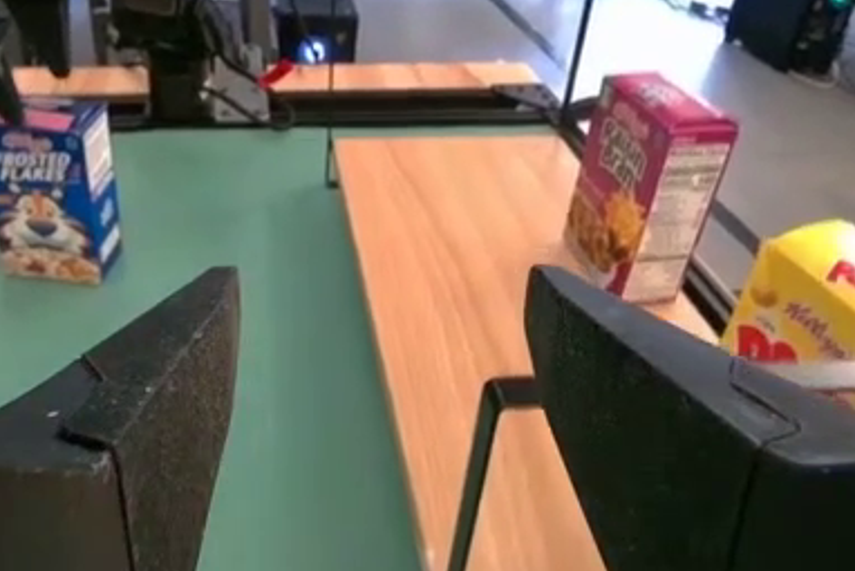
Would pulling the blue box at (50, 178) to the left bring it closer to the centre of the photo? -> no
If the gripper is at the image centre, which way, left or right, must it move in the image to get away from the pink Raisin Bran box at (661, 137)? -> left
